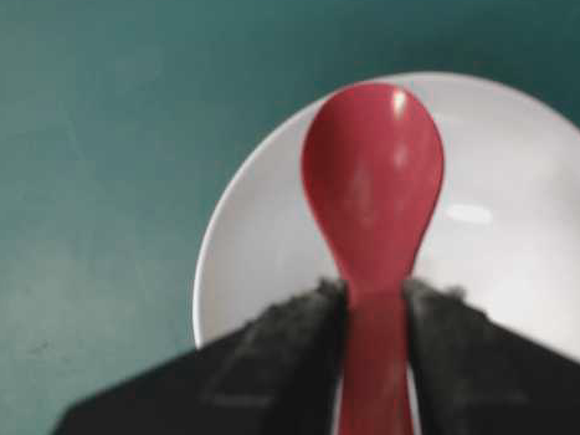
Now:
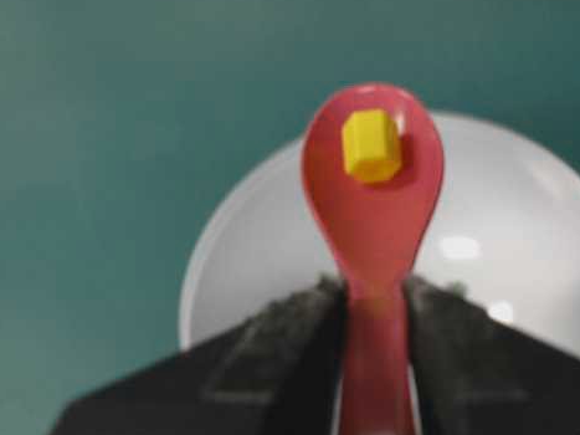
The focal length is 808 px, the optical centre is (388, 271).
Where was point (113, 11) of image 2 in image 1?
out of view
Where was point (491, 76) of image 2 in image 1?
out of view
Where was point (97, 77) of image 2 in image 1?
[74, 7]
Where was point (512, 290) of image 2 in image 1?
[524, 240]
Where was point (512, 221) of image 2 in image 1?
[519, 171]
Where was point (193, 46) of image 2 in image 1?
out of view
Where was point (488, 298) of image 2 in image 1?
[501, 247]
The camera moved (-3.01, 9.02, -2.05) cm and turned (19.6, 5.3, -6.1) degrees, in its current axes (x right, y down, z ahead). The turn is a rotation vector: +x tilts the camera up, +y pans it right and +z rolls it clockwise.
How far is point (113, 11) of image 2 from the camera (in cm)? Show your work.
Match in image 1: out of view, so can't triangulate
Depth by eye: about 43.4 cm
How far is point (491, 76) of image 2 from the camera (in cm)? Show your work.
Match in image 1: out of view, so can't triangulate
Depth by eye: about 39.7 cm
